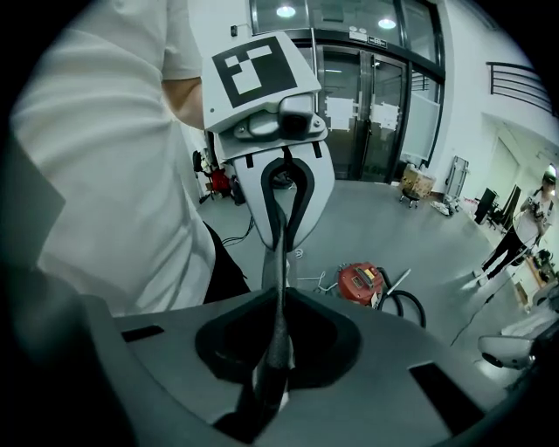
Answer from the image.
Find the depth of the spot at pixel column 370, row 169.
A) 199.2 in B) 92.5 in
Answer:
B
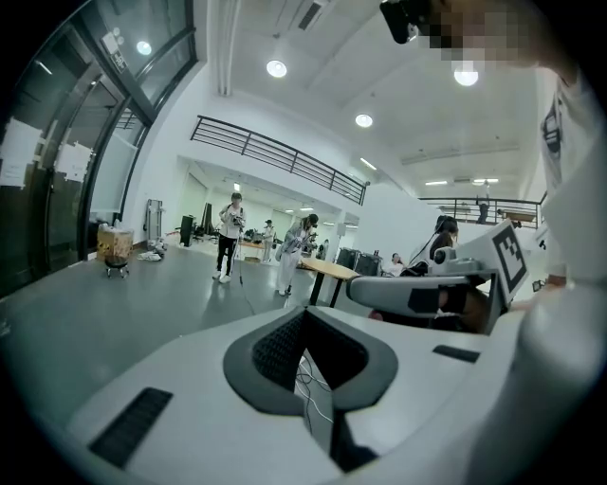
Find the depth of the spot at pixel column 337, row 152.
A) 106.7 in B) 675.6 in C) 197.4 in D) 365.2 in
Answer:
C
